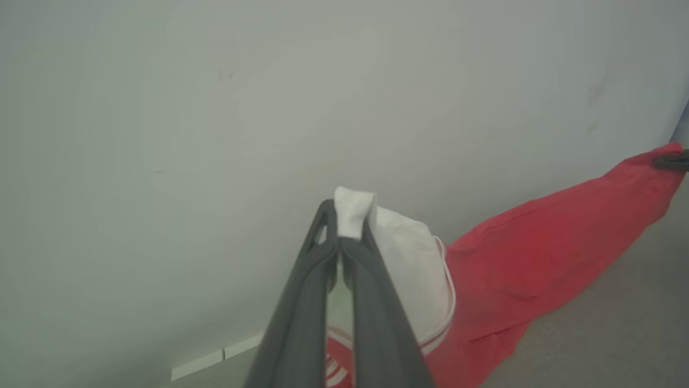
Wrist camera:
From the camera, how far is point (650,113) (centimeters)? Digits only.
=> 55.4
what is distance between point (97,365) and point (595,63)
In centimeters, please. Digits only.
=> 100.5
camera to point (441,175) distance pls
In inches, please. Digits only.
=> 18.6
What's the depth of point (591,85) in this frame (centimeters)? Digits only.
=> 47.2
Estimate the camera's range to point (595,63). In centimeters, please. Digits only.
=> 45.0
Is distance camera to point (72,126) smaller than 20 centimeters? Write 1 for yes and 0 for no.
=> 0
